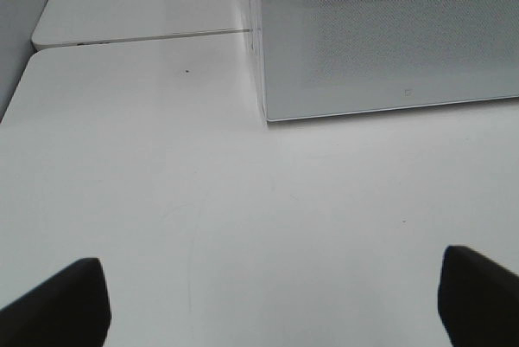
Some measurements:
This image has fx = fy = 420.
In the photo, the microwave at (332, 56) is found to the right of the gripper.
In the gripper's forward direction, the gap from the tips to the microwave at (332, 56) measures 0.388 m.
